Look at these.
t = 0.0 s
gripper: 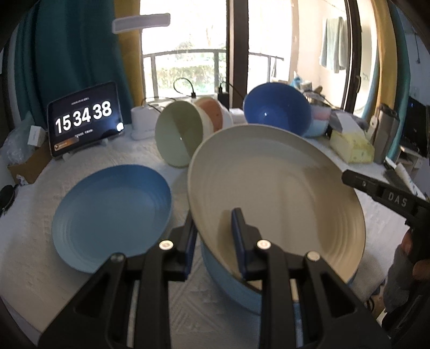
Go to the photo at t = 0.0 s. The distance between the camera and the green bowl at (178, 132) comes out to 33 centimetres.
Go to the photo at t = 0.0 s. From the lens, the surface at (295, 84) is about 47 centimetres away.
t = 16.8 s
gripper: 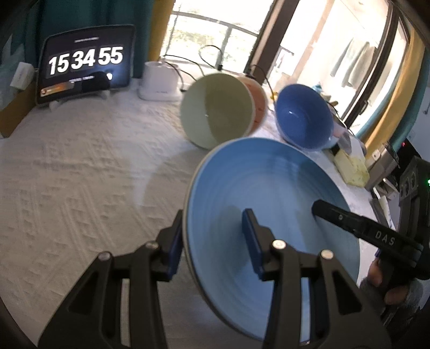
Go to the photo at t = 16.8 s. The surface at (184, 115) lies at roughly 25 centimetres from the camera.
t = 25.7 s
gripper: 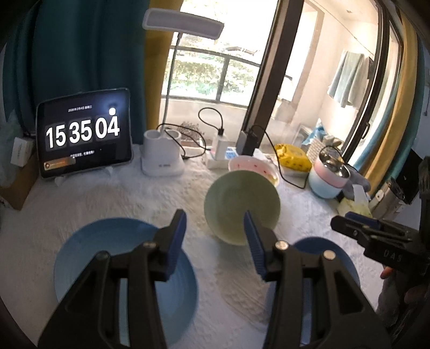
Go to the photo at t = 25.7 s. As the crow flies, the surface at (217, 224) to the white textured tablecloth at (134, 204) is 16 centimetres.
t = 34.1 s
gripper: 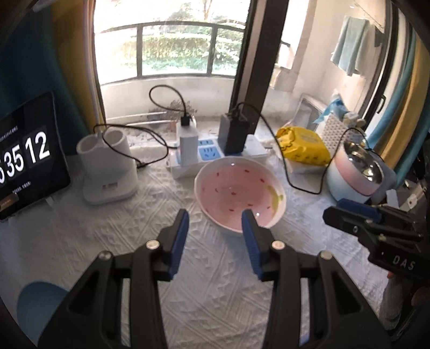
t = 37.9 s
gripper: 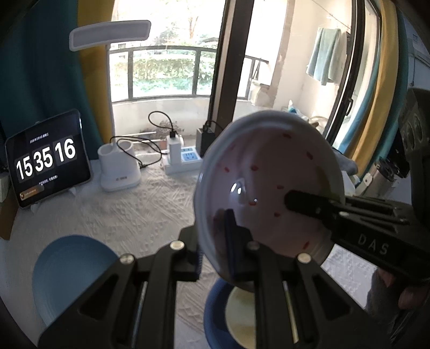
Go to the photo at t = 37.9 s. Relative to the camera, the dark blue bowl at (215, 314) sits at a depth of 12 centimetres.
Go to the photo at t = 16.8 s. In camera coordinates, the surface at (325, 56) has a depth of 150 centimetres.
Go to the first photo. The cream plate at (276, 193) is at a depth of 16 centimetres.
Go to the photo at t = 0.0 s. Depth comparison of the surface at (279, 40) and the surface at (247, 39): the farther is the surface at (279, 40).
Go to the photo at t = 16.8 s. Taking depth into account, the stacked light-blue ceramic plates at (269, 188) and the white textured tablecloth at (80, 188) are 21 centimetres apart.
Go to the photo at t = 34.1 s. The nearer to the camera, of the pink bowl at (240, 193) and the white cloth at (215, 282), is the white cloth.
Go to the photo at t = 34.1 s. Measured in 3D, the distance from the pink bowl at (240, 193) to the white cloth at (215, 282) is 14 centimetres.
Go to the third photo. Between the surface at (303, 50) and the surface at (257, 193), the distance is 234 centimetres.
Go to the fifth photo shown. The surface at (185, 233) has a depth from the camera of 9 centimetres.
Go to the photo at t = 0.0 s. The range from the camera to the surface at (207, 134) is 25 centimetres.
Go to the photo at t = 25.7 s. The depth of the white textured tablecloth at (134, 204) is 28 centimetres.
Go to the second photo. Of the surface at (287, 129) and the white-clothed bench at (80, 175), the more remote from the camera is the surface at (287, 129).
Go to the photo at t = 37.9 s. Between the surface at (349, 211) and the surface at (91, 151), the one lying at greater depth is the surface at (91, 151).
